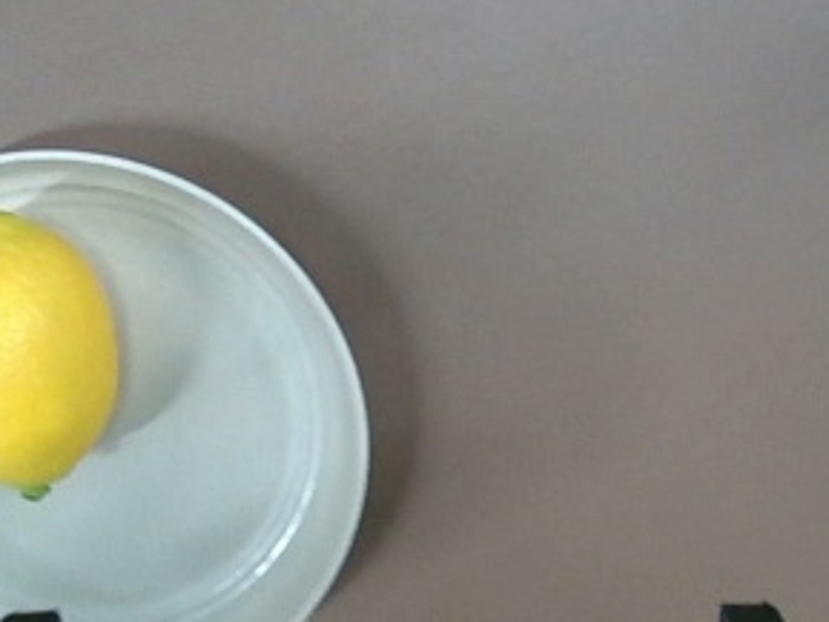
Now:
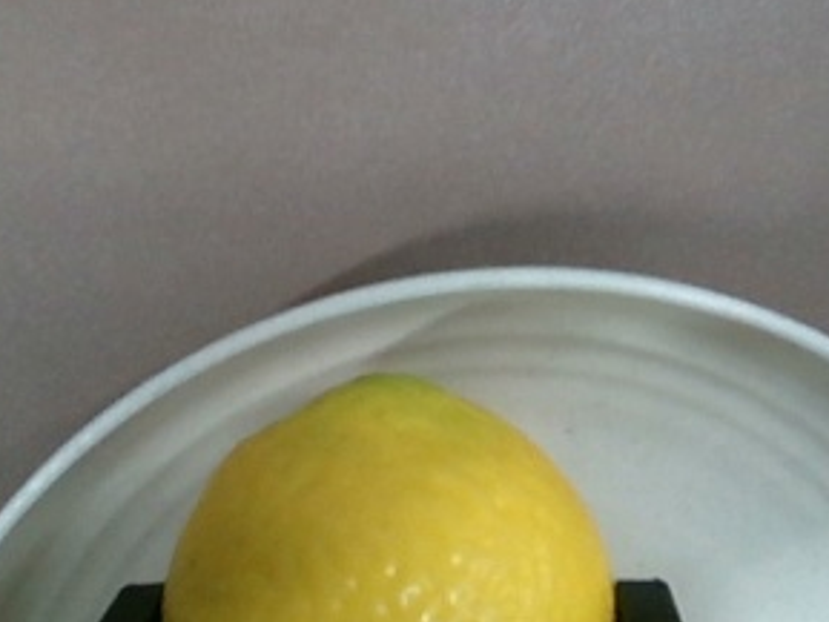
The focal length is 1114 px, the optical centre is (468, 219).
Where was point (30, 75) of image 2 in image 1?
out of view
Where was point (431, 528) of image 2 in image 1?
out of view
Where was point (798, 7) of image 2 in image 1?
[202, 18]
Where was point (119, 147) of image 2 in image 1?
out of view
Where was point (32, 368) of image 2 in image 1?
out of view
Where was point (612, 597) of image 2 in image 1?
on the gripper
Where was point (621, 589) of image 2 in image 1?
on the gripper
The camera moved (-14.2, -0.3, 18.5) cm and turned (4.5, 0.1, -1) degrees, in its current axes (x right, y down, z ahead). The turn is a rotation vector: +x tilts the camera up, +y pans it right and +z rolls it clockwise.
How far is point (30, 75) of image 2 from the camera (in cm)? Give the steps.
In image 1: out of view, so can't triangulate
Depth by eye ≈ 18.0 cm
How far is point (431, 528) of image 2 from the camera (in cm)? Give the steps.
In image 1: out of view, so can't triangulate
Depth by eye ≈ 13.0 cm
